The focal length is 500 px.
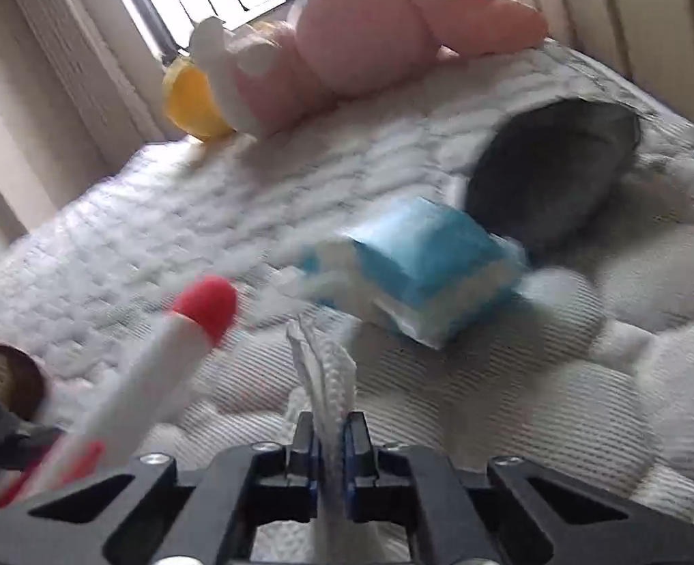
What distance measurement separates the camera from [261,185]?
23.11 inches

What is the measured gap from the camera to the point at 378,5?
62.0 cm

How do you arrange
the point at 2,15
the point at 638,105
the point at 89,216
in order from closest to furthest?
the point at 638,105
the point at 89,216
the point at 2,15

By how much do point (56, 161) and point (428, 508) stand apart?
248.6 cm

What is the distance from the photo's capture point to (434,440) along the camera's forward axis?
183 millimetres

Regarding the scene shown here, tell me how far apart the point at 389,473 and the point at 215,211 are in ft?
1.769

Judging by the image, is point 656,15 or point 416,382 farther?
point 656,15

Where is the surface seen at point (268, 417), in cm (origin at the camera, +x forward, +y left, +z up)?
(24.1, 3.8, -6.6)

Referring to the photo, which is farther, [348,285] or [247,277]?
[247,277]

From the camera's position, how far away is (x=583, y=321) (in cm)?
19.8

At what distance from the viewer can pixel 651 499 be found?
125mm

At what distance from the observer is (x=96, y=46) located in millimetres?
1993

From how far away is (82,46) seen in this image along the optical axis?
197.6 cm

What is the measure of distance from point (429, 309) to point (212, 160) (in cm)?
77.9

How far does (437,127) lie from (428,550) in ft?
1.489

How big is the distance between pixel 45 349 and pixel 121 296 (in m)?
0.112

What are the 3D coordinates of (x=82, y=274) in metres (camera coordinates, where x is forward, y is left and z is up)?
(0.683, 0.390, 0.015)

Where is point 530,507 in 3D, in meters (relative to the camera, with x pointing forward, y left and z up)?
(0.067, -0.028, -0.033)

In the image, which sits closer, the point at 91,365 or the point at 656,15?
the point at 656,15

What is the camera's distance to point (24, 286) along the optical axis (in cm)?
86.5

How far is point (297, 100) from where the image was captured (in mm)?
733

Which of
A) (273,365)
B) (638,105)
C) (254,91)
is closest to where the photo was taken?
(273,365)

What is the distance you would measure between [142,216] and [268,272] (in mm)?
512
